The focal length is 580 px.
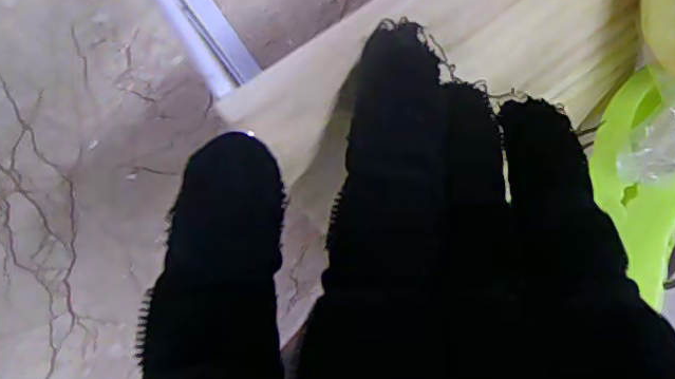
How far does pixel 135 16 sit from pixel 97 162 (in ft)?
0.30

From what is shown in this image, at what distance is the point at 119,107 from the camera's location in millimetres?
333

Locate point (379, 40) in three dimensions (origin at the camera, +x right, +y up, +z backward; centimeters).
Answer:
(0.9, 3.2, -12.4)

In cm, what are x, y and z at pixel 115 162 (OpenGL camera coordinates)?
(-12.1, 1.8, -35.8)

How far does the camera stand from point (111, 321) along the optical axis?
0.45 meters

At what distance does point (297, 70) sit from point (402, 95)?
2.4 centimetres

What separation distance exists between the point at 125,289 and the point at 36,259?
70mm

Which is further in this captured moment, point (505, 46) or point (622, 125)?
point (622, 125)

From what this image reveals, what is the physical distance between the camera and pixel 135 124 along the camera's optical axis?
0.35m

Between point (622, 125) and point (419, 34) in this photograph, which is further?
point (622, 125)

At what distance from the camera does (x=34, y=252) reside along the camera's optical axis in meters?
0.38

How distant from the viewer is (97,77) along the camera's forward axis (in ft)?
1.03

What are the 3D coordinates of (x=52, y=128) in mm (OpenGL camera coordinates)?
(-140, 33, -323)

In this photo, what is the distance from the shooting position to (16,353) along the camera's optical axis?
0.43 meters

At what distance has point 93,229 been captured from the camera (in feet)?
1.26

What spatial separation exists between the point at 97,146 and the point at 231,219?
0.26m

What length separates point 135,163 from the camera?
36.5 cm

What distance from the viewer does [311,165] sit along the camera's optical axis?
140 millimetres

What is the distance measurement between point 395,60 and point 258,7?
0.749 ft

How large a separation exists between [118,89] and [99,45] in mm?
28
